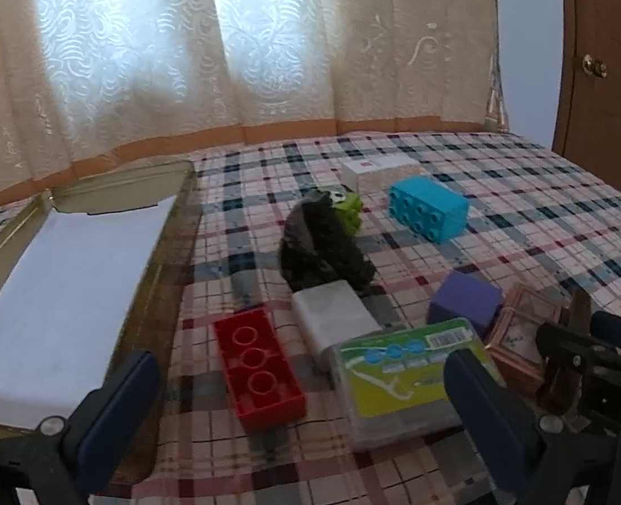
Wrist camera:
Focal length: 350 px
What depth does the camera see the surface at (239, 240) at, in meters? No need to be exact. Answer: 0.29 m
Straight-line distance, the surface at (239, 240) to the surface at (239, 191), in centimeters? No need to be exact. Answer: 11 cm
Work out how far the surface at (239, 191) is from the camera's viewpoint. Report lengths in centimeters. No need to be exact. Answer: 38 cm
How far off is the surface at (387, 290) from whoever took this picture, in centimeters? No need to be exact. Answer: 23 cm
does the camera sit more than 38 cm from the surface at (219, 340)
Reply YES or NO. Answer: NO
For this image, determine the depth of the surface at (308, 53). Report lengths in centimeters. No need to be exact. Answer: 44 cm
